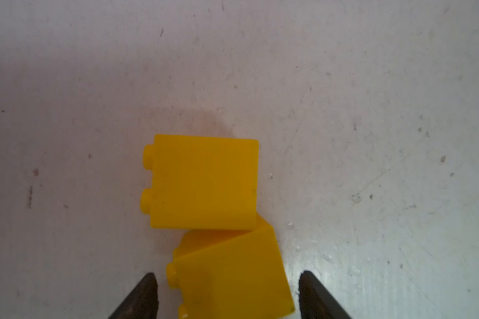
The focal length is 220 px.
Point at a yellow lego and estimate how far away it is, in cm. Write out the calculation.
Location: (202, 194)
Edges: (152, 180), (256, 184)
Size in the image = sqrt((256 - 152)^2 + (184 - 180)^2) = 104 px
Actual size: about 3.9 cm
Depth = focal length * actual size / size in the image = 220 * 3.9 / 104 = 8.2 cm
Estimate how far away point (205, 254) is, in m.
0.08
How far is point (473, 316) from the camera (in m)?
0.12
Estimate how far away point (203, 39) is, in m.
0.11
